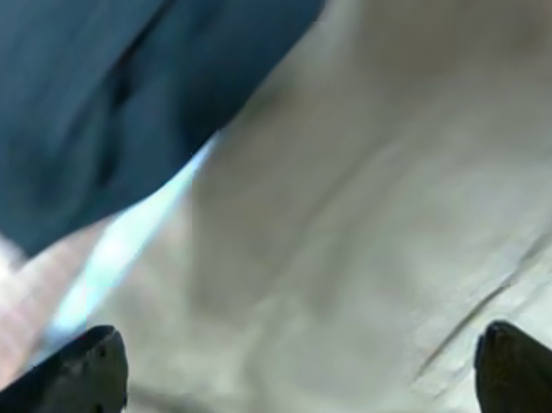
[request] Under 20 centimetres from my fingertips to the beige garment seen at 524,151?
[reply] yes
